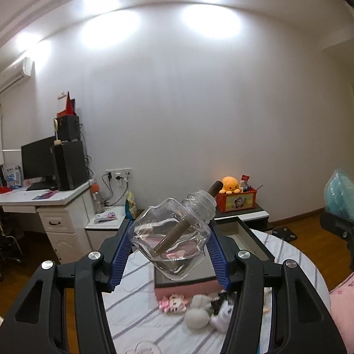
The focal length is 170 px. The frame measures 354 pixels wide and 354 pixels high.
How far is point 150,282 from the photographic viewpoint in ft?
1.122

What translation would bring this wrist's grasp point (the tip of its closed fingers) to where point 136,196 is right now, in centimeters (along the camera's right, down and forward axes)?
(-35.3, 14.4, 134.6)

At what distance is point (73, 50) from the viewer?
1.090 m

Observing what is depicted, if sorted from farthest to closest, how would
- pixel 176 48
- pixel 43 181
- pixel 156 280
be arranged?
pixel 43 181, pixel 176 48, pixel 156 280

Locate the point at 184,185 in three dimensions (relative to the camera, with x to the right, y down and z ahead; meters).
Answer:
(0.066, 0.078, 1.481)

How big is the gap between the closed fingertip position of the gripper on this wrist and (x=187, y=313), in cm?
23.2

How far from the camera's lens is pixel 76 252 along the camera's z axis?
0.998m

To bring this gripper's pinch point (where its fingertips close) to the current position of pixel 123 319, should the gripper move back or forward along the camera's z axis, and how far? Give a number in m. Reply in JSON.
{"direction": "forward", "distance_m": 0.099}

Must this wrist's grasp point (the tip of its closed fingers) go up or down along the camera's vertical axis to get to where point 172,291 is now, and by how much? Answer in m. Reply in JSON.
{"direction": "down", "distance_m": 0.198}

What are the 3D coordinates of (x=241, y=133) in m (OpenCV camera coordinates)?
(0.585, -0.396, 1.404)

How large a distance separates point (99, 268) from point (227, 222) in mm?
513

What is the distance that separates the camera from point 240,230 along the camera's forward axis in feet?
1.632

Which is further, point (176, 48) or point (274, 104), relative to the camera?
point (274, 104)

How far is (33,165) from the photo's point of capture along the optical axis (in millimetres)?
1165

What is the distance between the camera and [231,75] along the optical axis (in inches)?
50.15

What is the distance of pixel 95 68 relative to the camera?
3.858 ft

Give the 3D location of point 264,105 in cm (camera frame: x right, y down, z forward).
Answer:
(84.7, -68.7, 135.3)

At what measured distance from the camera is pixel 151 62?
120.9 cm

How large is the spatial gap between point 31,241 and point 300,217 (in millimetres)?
3479

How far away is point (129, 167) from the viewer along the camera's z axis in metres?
1.413

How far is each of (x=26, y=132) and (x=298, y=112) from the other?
299.6 centimetres

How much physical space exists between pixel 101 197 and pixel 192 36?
67.65 inches

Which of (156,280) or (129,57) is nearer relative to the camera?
(156,280)

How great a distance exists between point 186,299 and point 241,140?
1401 millimetres

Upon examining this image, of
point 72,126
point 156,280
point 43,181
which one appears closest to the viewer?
point 156,280

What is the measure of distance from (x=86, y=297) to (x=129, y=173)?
1.435 meters

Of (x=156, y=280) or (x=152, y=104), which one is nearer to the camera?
(x=156, y=280)
